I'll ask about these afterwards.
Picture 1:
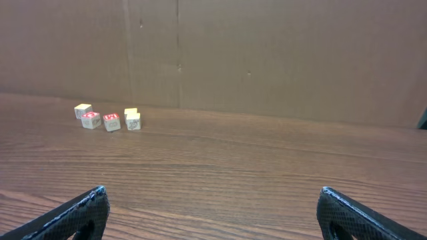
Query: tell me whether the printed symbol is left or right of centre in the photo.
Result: Left.
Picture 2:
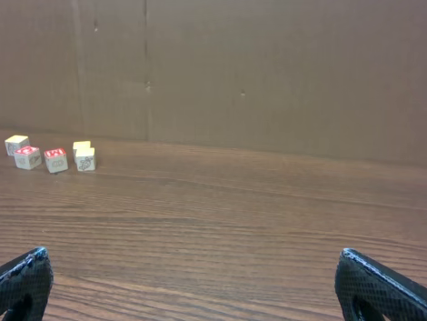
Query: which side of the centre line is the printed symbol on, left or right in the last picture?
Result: Left.
